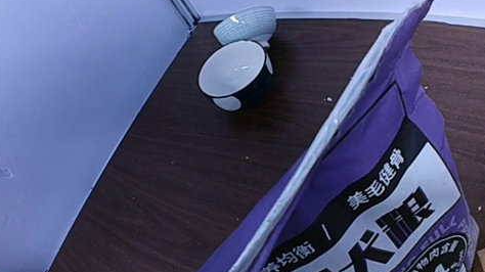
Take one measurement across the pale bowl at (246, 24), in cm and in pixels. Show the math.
Actual span ≈ 9.8 cm
Edge pixels: (216, 26), (275, 26)
Apparent span = 275 - 216 = 59 px
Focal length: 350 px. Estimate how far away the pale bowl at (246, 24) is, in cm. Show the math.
Depth = focal length × actual span / apparent span = 350 × 9.8 / 59 = 58.1 cm
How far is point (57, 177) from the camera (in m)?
0.593
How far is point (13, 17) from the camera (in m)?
0.484
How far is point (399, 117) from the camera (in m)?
0.108
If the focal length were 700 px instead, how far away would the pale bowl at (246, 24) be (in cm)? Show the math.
Depth = focal length × actual span / apparent span = 700 × 9.8 / 59 = 116.3 cm
